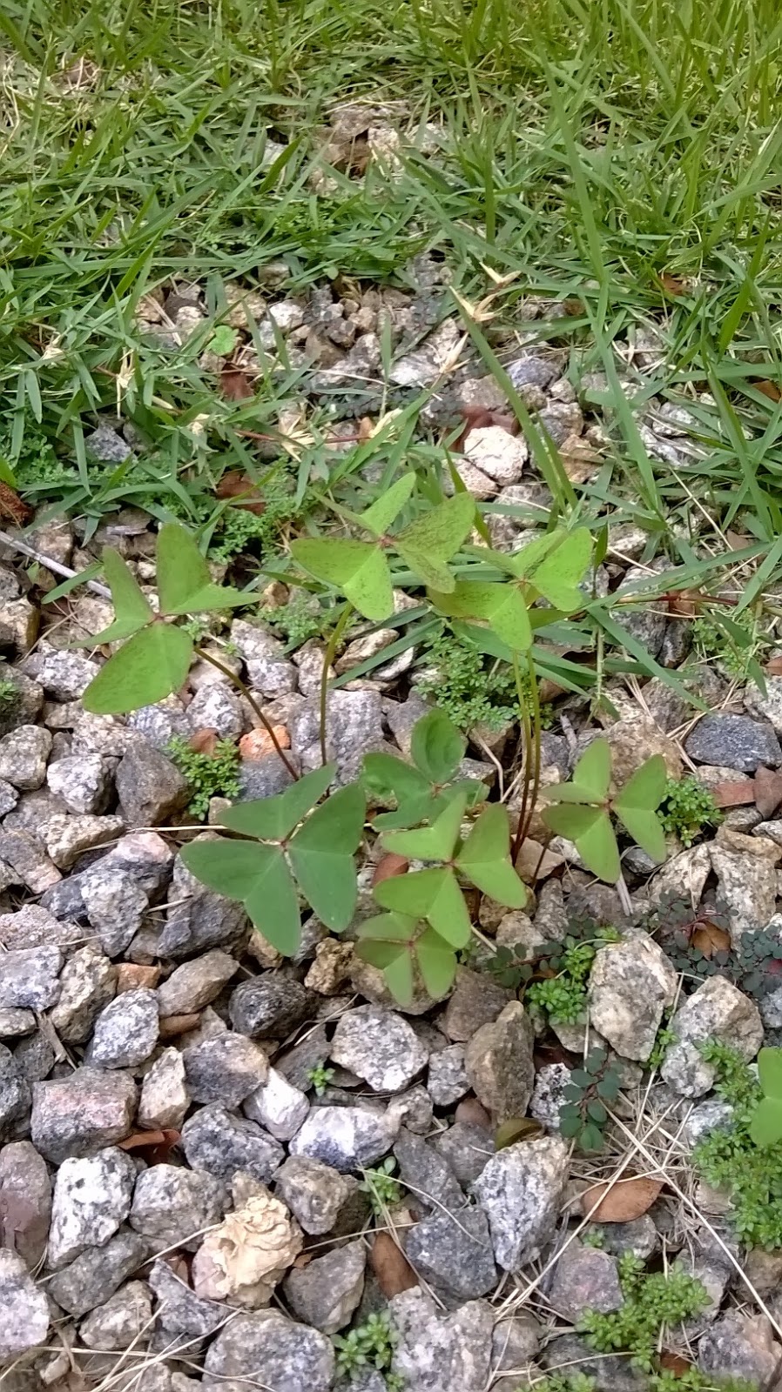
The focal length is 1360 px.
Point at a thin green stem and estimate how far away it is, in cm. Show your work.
Location: (325, 672)
Edge pixels: (320, 762), (346, 602)
Span in pixels = √((346 − 320)² + (762 − 602)²) = 162 px
Physical span ≈ 4.7 cm
Distance = focal length × physical span ÷ span in pixels = 1360 × 4.7 ÷ 162 = 39.5 cm
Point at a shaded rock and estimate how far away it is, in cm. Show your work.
Location: (523, 1197)
Edge pixels: (506, 1270), (537, 1136)
Span in pixels = √((537 − 506)² + (1270 − 1136)²) = 138 px
Physical span ≈ 3.9 cm
Distance = focal length × physical span ÷ span in pixels = 1360 × 3.9 ÷ 138 = 38.4 cm
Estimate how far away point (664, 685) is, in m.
0.49
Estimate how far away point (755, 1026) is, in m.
0.41
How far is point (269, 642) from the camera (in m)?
0.51
